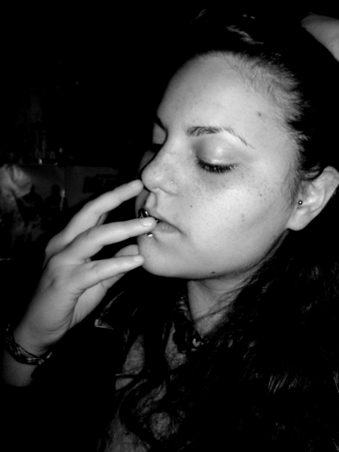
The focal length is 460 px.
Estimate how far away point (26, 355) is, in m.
0.422
